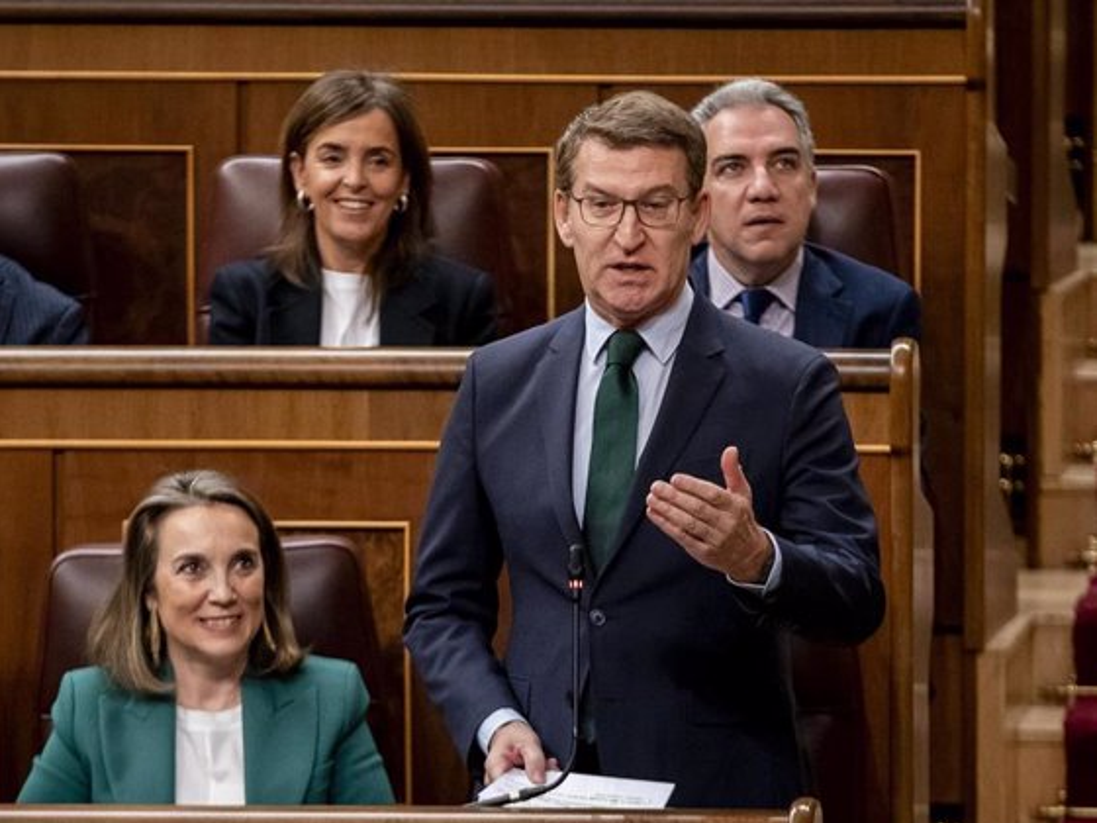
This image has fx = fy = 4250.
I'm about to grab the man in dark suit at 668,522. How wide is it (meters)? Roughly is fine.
About 0.50 meters across.
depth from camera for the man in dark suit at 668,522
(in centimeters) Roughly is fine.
Somewhere near 452 centimeters.
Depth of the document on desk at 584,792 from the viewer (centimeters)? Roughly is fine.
I'd estimate 462 centimeters.
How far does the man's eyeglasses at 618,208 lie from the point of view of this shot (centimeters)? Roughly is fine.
482 centimeters, roughly.
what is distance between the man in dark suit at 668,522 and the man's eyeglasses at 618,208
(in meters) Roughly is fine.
Looks like 0.46 meters.
